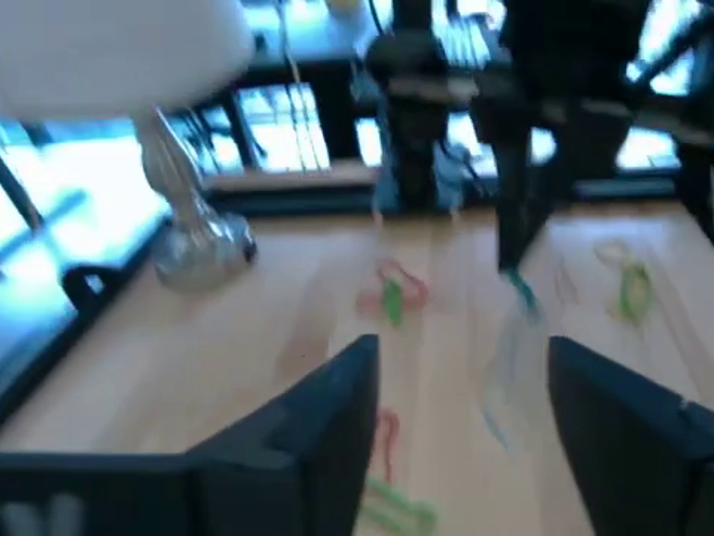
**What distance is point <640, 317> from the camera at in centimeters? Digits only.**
44.9

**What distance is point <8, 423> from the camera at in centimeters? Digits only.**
48.2

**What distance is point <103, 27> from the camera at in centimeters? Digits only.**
39.7

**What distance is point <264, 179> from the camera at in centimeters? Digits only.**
82.3

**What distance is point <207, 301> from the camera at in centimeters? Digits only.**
59.1

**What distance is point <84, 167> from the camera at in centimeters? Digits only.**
372.5

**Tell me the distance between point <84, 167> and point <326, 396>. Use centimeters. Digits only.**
422.2

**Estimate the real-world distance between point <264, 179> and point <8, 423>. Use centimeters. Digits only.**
48.2

